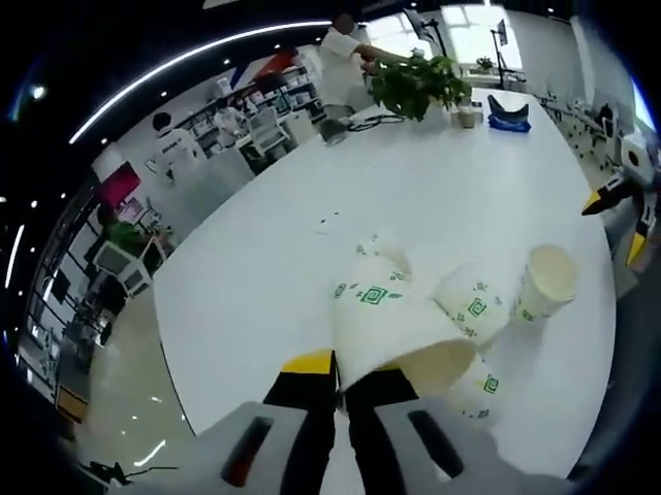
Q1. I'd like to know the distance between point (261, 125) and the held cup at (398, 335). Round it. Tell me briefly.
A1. Roughly 307 centimeters in a straight line.

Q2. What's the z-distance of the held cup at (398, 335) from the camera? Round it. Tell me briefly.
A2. It's roughly 7 centimeters from the lens.

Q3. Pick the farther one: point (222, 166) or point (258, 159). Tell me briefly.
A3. The farther one is point (258, 159).

